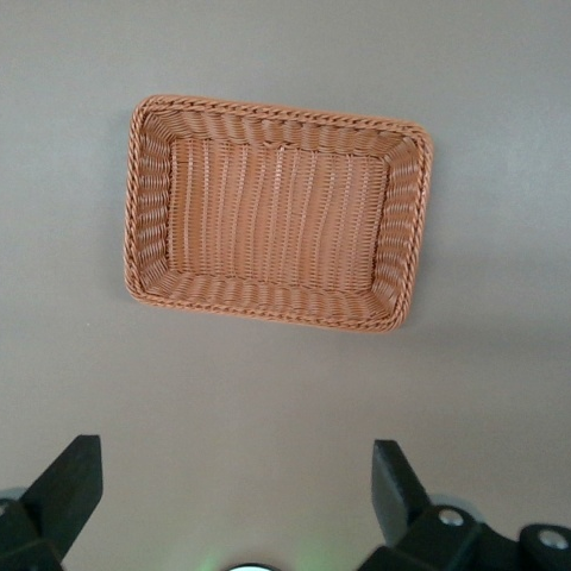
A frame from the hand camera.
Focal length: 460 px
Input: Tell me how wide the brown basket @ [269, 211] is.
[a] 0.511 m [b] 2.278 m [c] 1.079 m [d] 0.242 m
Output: d
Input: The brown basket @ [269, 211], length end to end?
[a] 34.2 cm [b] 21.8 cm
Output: a
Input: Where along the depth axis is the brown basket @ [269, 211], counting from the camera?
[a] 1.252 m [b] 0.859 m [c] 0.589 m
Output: c
